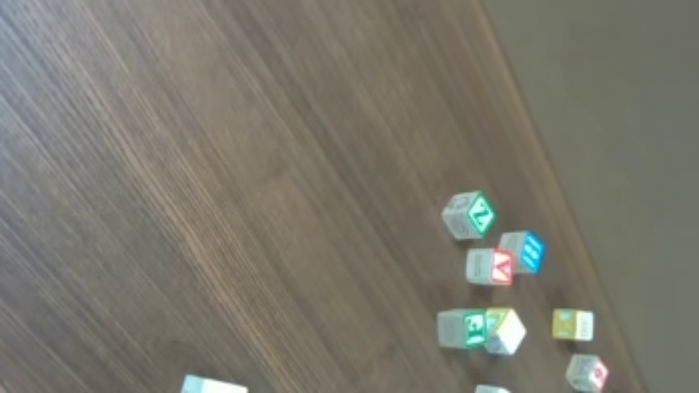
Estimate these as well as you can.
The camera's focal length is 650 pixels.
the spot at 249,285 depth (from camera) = 0.445 metres
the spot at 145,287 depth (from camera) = 0.404 metres
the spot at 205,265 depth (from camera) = 0.429 metres
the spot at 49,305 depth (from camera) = 0.372 metres
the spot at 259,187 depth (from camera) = 0.460 metres
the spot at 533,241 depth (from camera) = 0.589 metres
